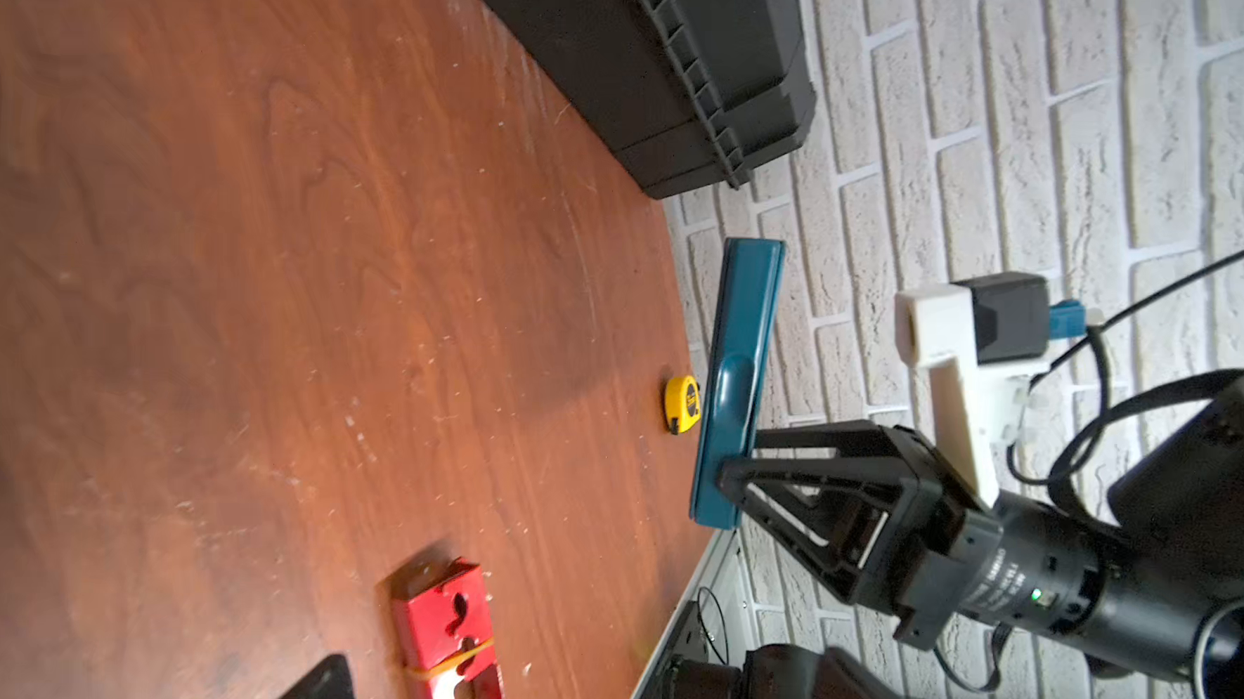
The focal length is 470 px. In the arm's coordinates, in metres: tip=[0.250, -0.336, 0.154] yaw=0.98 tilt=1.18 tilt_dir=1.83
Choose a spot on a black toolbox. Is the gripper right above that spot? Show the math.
Black toolbox: pixel (672, 46)
Where the gripper would land: (244, 616)
Offset right in the picture ≈ 0.165 m
Offset up in the picture ≈ 0.352 m
Picture right, in the arm's axes = (cos(yaw), sin(yaw)) = (cos(0.98), sin(0.98)) = (0.557, 0.830)
Picture up, in the arm's axes = (-sin(yaw), cos(yaw)) = (-0.830, 0.557)
Move = offset right × picture right + offset up × picture up = 0.165 × (0.557, 0.830) + 0.352 × (-0.830, 0.557) = (-0.200, 0.333) m
Target = tip + move = (0.250, -0.336) + (-0.200, 0.333) = (0.050, -0.003) m
Distance to move = √((-0.200)² + 0.333²) = 0.388 m
Lined up (within 0.02 m)? 0.388 ≥ 0.02, so no
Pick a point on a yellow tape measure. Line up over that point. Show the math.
Yellow tape measure: pixel (681, 389)
Where the gripper would land: (244, 616)
Offset right in the picture ≈ 0.375 m
Offset up in the picture ≈ 0.176 m
Picture right, in the arm's axes = (cos(yaw), sin(yaw)) = (cos(0.98), sin(0.98)) = (0.557, 0.830)
Picture up, in the arm's axes = (-sin(yaw), cos(yaw)) = (-0.830, 0.557)
Move = offset right × picture right + offset up × picture up = 0.375 × (0.557, 0.830) + 0.176 × (-0.830, 0.557) = (0.063, 0.409) m
Target = tip + move = (0.250, -0.336) + (0.063, 0.409) = (0.313, 0.073) m
Distance to move = √(0.063² + 0.409²) = 0.414 m
Lined up before the move (within 0.02 m)? 0.414 ≥ 0.02, so no
